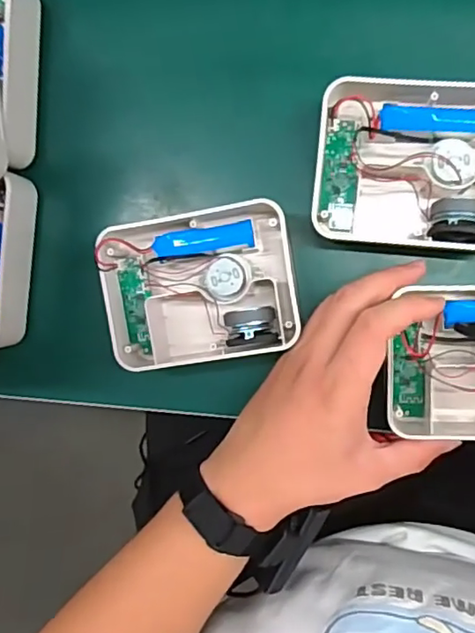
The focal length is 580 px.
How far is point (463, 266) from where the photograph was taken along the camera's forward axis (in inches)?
16.19

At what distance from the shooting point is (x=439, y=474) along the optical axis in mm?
571

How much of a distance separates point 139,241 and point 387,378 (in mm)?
189

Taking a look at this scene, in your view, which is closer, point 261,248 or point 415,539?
point 261,248

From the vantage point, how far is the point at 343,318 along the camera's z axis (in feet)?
1.15

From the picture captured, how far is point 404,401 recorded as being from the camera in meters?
0.39

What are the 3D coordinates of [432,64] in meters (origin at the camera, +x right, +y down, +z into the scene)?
(0.134, -0.173, 0.405)

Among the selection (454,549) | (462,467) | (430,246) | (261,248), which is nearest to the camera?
(430,246)

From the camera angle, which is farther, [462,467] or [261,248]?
[462,467]

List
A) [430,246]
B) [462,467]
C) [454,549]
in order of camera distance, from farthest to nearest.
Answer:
[462,467] > [454,549] > [430,246]

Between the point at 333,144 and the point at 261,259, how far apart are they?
0.297ft

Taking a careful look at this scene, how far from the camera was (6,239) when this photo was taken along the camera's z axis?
0.41 metres

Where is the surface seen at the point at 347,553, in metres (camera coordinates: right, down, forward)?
(0.086, 0.185, 0.441)

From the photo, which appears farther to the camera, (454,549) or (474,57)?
(454,549)

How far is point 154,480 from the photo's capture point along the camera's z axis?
1.939ft

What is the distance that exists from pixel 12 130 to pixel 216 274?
175mm

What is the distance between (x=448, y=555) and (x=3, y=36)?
0.50 metres

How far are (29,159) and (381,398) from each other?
0.989 ft

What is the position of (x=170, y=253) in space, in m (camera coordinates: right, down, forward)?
(-0.046, -0.043, 0.402)

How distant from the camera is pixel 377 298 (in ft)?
1.18

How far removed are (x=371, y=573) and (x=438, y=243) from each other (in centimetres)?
23.9

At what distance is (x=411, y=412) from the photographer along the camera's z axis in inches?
15.34

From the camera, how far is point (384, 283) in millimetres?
367
